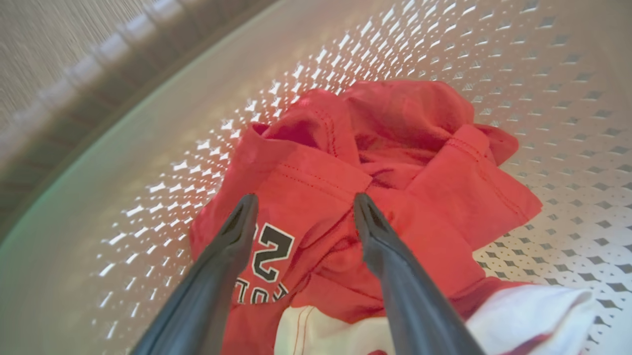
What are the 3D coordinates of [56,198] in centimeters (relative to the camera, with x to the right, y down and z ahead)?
(-20.8, 2.4, 18.7)

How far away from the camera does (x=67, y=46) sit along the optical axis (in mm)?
189

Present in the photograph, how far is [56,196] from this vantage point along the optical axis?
0.187 m

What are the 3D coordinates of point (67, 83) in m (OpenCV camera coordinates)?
(-0.202, -0.071, 0.189)

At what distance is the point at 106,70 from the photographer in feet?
0.631

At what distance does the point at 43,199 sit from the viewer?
185 mm

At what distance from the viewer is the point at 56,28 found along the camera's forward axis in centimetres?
18.8

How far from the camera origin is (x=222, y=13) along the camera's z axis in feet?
0.680

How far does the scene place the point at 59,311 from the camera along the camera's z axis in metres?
0.184

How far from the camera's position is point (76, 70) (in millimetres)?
190

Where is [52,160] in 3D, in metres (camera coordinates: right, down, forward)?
(-0.207, -0.007, 0.183)

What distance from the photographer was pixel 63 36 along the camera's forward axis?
0.189 m
